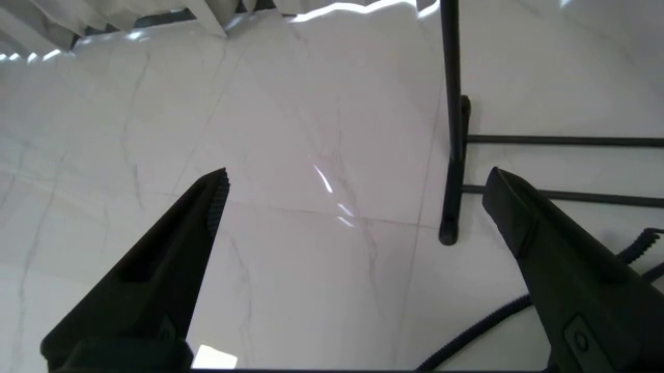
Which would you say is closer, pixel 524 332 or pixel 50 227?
pixel 524 332

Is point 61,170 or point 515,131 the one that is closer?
point 515,131

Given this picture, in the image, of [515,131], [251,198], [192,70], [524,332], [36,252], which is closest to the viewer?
[524,332]

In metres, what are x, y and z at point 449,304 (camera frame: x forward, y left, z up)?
(0.704, -0.254, -0.240)

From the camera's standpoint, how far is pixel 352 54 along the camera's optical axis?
1.148 metres

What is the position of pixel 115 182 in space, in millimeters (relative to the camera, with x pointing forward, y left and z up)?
(1224, 780, 27)

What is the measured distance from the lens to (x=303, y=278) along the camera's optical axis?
83.5cm

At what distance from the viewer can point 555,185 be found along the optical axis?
743mm

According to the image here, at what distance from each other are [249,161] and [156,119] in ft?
1.747

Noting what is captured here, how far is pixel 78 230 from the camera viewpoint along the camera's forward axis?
116.9cm

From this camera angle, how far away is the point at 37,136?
1.553 meters

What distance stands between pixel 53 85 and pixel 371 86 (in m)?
1.733

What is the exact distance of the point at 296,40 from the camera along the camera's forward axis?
1.274 metres

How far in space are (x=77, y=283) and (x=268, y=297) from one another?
683mm

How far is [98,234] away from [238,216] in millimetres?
539

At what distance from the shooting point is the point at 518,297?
0.669 metres

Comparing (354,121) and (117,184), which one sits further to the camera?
(117,184)

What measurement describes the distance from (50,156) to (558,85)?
6.201ft

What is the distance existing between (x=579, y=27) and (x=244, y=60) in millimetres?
1101

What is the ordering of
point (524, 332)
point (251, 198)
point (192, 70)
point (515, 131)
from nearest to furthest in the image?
point (524, 332), point (515, 131), point (251, 198), point (192, 70)

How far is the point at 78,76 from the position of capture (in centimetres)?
170.1

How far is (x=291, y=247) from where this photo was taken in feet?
2.904

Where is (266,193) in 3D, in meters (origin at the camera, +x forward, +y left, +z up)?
(0.992, 0.184, -0.010)
